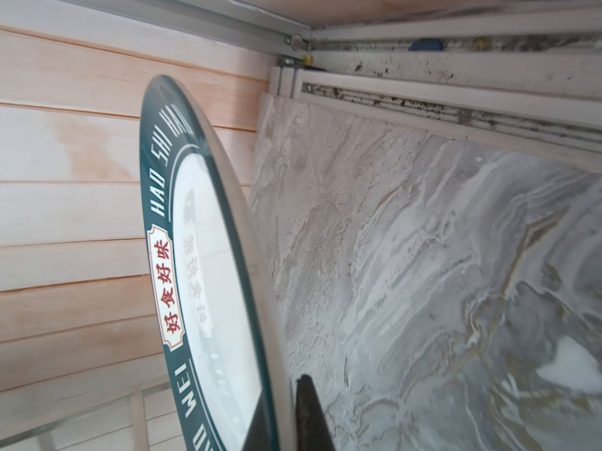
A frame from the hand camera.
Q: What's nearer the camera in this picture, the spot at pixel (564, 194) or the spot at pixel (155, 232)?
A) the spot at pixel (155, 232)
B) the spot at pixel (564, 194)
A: B
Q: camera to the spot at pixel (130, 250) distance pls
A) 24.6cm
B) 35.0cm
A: B
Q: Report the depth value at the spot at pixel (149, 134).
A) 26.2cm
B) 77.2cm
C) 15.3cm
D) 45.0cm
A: C
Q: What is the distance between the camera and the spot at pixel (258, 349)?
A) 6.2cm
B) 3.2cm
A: A
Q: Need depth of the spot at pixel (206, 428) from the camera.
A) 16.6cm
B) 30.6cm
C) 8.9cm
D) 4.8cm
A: A
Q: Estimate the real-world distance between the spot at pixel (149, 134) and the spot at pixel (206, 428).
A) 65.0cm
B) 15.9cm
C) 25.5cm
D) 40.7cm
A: B
